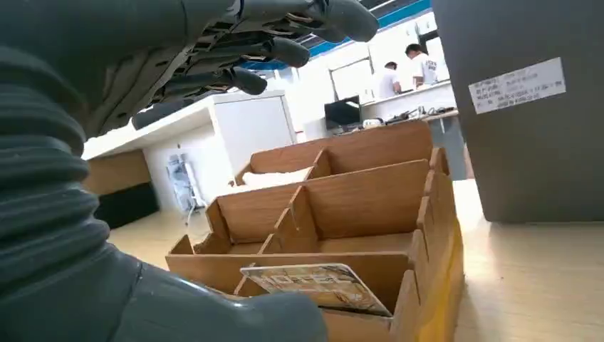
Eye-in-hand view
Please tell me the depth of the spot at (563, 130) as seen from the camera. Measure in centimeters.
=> 27.4 centimetres
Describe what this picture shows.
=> A dark robotic hand reaches over a divided wooden box holding a card, on a light wooden surface in a bright room with two people in the background.
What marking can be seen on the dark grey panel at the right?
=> It has a white label with lines of printed text.
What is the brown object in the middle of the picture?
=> It is a wooden organizer box divided into compartments.
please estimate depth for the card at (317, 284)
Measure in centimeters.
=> 13.6 centimetres
